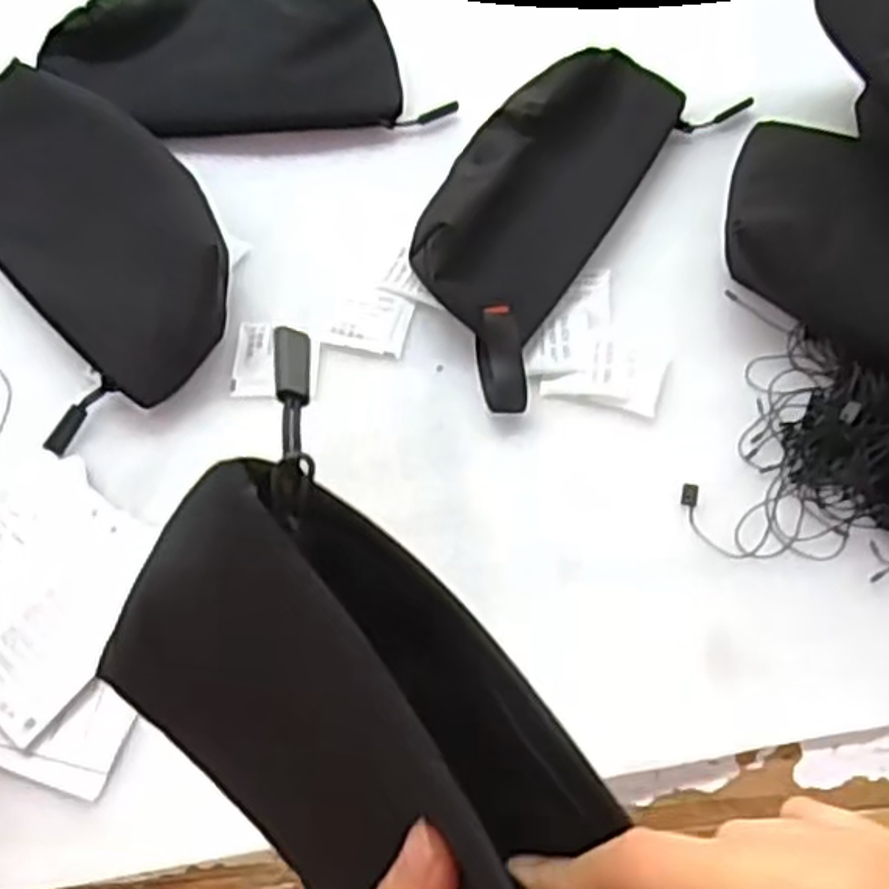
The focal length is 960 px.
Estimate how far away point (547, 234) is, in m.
0.465
